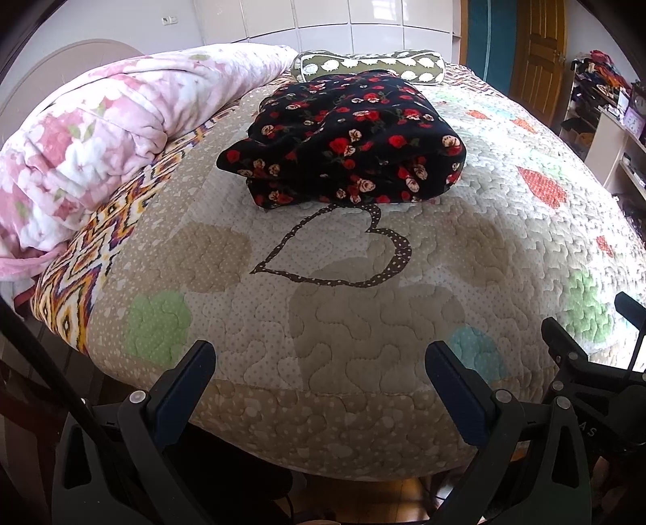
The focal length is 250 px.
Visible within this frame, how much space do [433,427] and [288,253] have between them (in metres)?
0.176

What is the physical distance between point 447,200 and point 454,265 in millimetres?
90

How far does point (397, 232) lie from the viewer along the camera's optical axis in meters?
0.216

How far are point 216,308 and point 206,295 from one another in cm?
1.8

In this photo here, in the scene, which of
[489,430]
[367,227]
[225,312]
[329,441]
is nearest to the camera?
[489,430]

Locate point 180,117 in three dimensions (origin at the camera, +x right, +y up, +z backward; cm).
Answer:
(-33.2, 35.8, -42.9)

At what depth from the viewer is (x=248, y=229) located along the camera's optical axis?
0.239 m

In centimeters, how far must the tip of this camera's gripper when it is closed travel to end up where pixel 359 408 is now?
5.9

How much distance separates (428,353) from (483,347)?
8.0 cm

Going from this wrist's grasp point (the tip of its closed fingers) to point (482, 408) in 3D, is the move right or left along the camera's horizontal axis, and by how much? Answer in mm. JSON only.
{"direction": "right", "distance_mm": 51}

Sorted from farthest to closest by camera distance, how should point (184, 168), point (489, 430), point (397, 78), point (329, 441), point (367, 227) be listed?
1. point (184, 168)
2. point (397, 78)
3. point (367, 227)
4. point (329, 441)
5. point (489, 430)

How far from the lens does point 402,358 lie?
150 mm

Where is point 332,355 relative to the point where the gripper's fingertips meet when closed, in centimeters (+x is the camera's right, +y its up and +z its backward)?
(0.7, -2.2, -2.7)

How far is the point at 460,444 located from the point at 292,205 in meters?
0.264

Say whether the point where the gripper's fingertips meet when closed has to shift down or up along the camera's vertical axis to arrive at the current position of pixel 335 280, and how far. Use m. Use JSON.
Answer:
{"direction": "up", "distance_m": 0.027}

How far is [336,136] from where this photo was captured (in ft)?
0.642

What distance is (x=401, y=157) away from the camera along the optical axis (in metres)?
0.188

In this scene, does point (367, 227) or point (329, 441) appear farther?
point (367, 227)

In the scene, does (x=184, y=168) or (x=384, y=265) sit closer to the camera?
(x=384, y=265)

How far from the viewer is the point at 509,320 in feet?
0.486

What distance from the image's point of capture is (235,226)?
0.245 m

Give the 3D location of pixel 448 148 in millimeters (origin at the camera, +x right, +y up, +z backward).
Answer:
(107, 102, -170)

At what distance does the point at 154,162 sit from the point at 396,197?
51.9 cm

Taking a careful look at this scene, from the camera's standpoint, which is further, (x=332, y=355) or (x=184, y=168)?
(x=184, y=168)

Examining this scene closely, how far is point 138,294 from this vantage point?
7.75 inches

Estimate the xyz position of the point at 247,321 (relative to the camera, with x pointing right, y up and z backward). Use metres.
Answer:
(-0.055, -0.038, -0.176)

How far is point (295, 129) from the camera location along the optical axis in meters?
0.226
